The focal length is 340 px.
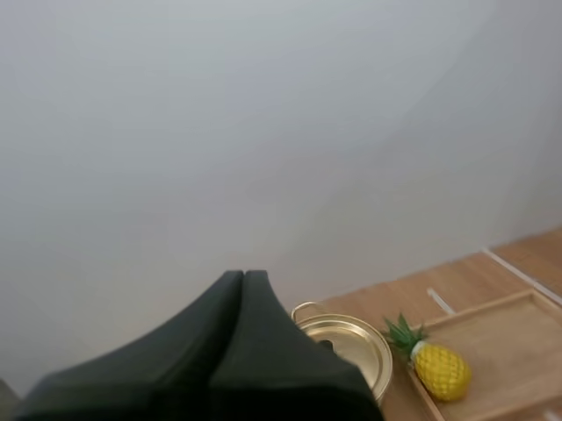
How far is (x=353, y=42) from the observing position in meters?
0.498

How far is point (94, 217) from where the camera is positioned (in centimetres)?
52.0

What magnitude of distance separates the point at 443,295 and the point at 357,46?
0.453m

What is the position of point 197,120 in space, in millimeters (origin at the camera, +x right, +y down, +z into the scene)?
(-131, -129, 496)

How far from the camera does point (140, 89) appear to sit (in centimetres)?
46.4

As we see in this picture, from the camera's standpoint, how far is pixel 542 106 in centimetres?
60.7

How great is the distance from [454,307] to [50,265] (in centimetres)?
67.3

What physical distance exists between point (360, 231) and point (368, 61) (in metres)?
0.288

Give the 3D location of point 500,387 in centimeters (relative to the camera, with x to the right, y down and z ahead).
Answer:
(27.8, 23.3, 44.2)

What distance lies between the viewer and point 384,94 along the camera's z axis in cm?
53.9

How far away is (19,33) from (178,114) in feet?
0.664

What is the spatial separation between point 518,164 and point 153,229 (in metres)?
0.673

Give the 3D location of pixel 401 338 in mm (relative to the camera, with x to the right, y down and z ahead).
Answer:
(162, 184, 481)

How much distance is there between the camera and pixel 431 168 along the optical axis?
24.00 inches

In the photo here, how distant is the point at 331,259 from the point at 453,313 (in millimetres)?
227

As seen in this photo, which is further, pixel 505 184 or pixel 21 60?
pixel 505 184

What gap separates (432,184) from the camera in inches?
24.50

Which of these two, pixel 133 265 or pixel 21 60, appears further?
pixel 133 265

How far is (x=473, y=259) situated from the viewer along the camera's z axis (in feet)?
2.267

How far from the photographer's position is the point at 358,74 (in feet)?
1.701
